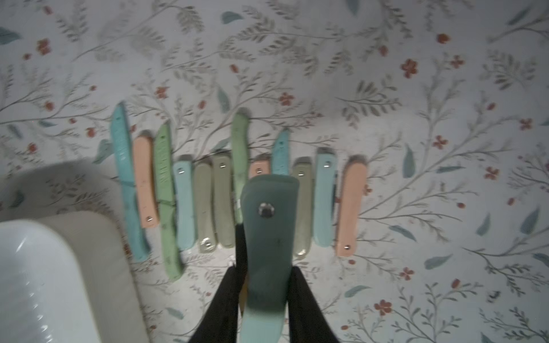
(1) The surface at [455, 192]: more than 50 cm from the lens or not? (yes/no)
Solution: No.
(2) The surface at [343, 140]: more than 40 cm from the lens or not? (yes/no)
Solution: No.
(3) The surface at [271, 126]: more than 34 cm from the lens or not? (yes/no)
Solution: No.
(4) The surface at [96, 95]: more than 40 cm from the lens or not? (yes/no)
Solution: No.
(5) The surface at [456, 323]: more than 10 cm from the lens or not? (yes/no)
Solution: Yes.
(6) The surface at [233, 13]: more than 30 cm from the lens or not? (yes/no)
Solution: No.
